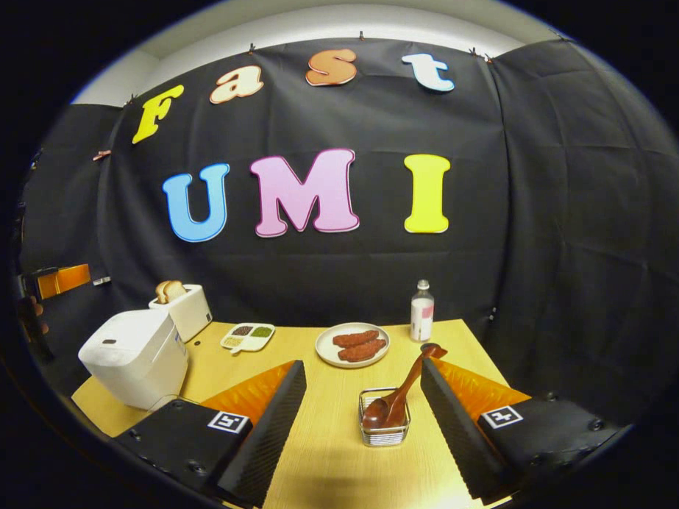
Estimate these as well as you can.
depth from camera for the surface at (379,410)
28.7 cm

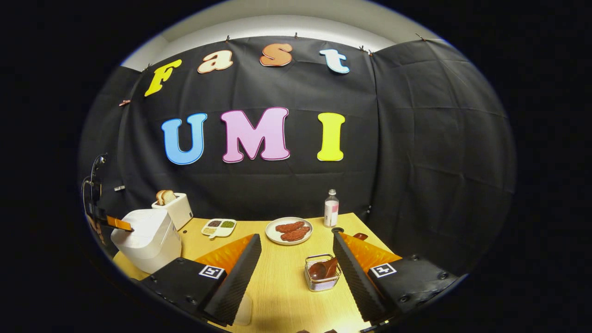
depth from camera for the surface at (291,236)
55.6 cm

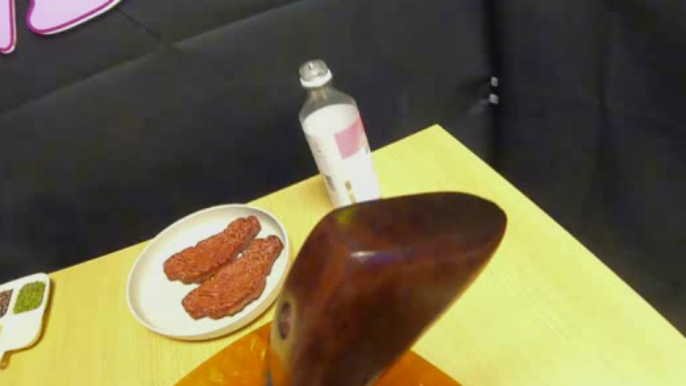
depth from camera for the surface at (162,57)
54.0 cm

